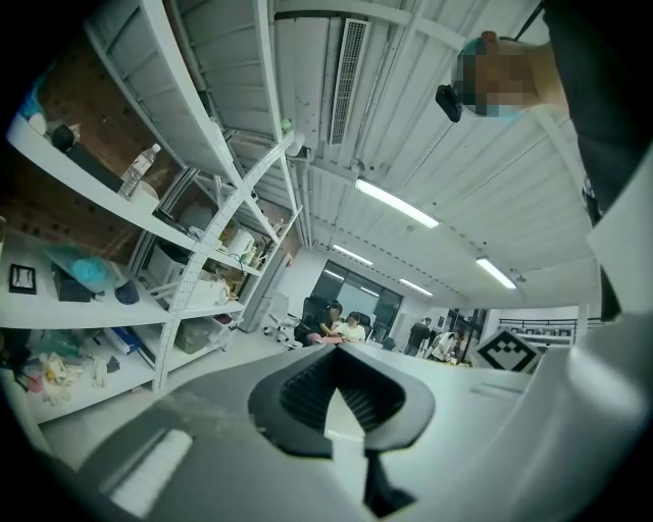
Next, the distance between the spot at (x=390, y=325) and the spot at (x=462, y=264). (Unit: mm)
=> 2773 mm
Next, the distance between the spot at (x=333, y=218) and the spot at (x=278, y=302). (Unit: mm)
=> 2182 mm
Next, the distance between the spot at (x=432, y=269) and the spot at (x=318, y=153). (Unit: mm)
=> 3490 mm
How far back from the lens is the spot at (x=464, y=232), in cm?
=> 189.3 cm
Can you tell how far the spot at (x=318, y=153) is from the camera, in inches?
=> 75.3 in
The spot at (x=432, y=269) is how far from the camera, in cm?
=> 338.6 cm
